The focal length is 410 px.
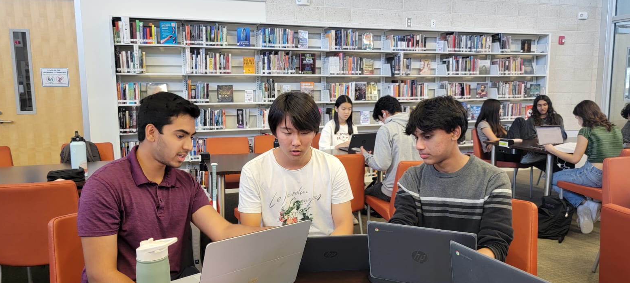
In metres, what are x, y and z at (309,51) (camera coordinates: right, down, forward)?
(-0.08, -1.20, 5.49)

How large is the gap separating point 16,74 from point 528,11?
23.6 feet

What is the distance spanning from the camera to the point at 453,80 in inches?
250

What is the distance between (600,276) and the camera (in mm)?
1674

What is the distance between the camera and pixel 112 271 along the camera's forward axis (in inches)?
47.0

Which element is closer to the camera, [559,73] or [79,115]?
[79,115]

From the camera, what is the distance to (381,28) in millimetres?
5535

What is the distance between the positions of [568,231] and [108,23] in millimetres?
5214

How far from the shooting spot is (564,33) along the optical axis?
6.81 meters

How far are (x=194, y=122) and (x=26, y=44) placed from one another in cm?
435

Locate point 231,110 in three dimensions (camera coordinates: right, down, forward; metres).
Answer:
(-1.09, -0.41, 5.32)

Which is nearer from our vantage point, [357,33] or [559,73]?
[357,33]

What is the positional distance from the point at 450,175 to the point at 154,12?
4.49m

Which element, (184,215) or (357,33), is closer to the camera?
(184,215)

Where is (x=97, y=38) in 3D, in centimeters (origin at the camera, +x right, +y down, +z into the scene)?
(-249, -118, 469)

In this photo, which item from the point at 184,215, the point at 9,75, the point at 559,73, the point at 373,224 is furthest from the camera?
the point at 559,73

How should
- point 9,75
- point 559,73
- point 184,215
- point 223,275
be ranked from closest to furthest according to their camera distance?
point 223,275 → point 184,215 → point 9,75 → point 559,73

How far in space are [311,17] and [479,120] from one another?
2.55 metres

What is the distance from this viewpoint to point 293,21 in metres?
5.44

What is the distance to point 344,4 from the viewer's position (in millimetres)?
5674

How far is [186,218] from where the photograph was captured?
57.5 inches

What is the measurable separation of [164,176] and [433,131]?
96cm

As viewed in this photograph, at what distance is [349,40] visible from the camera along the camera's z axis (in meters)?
5.46
